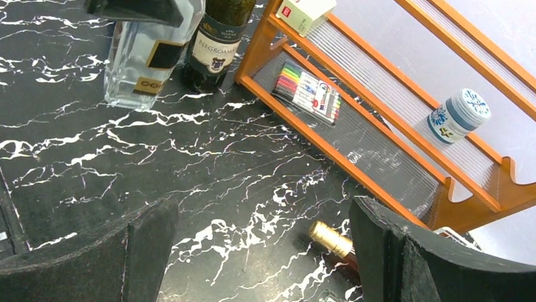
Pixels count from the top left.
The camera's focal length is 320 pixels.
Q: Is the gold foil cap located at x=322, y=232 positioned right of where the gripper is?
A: Yes
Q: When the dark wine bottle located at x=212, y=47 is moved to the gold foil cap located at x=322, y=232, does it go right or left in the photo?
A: Right
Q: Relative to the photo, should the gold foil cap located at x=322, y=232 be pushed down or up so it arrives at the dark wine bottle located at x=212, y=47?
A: Up
